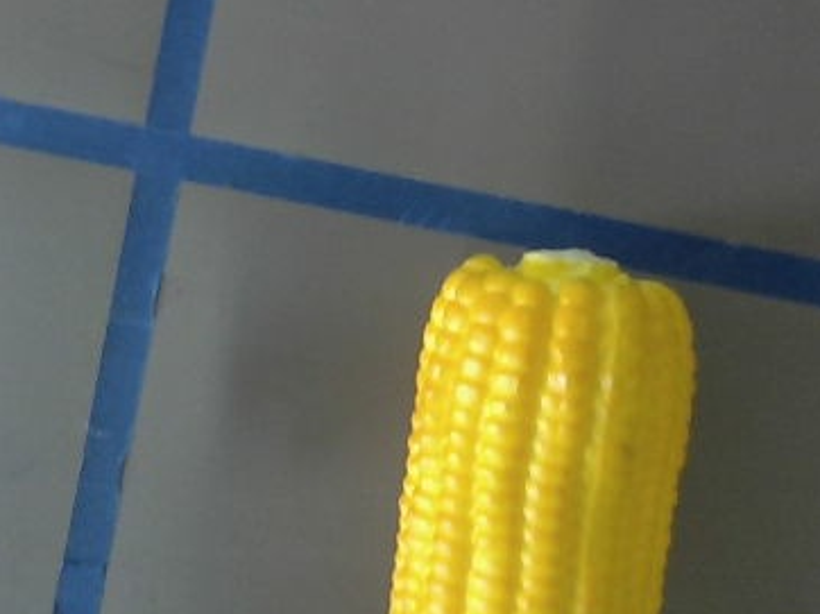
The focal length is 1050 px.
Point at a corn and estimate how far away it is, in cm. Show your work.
Location: (556, 368)
Edges: (399, 521), (664, 559)
Size in the image = sqrt((664 - 399)^2 + (559 - 521)^2) = 268 px
Physical size ≈ 5.0 cm
Distance = focal length * physical size / size in the image = 1050 * 5.0 / 268 = 19.6 cm
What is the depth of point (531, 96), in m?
0.224
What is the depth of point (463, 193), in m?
0.226
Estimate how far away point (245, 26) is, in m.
0.225
